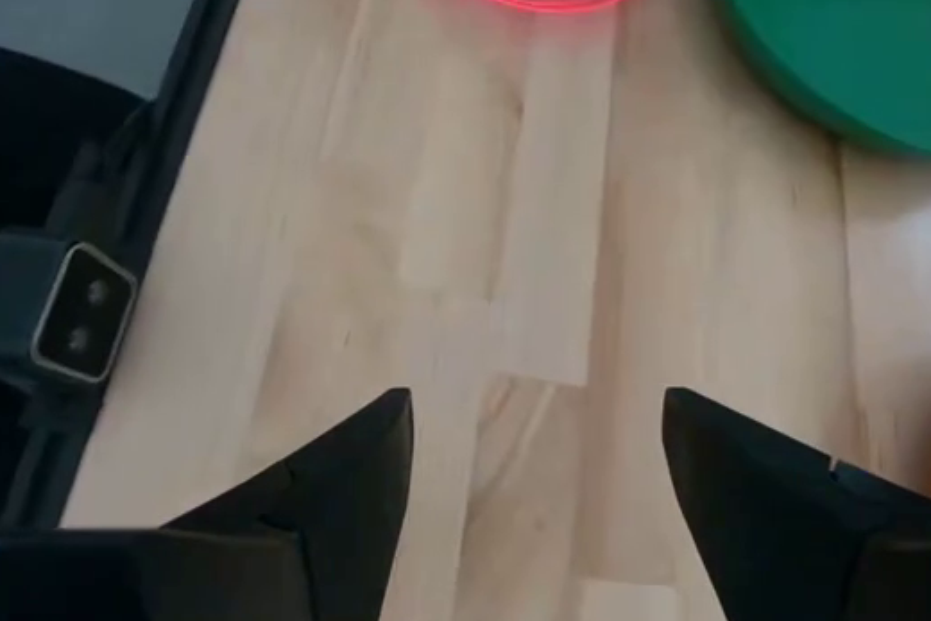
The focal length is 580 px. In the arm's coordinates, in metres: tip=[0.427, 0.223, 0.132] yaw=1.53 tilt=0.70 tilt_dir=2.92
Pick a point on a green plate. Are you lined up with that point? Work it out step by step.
Green plate: pixel (922, 65)
Going straight down, the gripper lands at: (467, 461)
Offset right in the image ≈ 0.278 m
Offset up in the image ≈ 0.242 m
Image right, in the arm's axes = (cos(yaw), sin(yaw)) = (cos(1.53), sin(1.53)) = (0.041, 0.999)
Image up, in the arm's axes = (-sin(yaw), cos(yaw)) = (-0.999, 0.041)
Move = offset right * image right + offset up * image up = 0.278 * (0.041, 0.999) + 0.242 * (-0.999, 0.041) = (-0.230, 0.288) m
Goal = tip + move = (0.427, 0.223) + (-0.230, 0.288) = (0.197, 0.511) m
Length of the move = sqrt((-0.230)^2 + 0.288^2) = 0.369 m
Lined up (within 0.02 m)? 0.369 >= 0.02, so no
